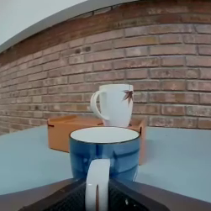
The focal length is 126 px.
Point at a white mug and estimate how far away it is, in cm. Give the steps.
Pixel: (116, 105)
Edge pixels: (90, 106), (132, 106)
Size in pixels = 132 − 90 = 42 px
True size ≈ 8.7 cm
Depth = focal length × true size / size in pixels = 126 × 8.7 / 42 = 26.1 cm
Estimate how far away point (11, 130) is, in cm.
113.8
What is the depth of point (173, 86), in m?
0.533
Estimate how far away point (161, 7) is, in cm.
49.2
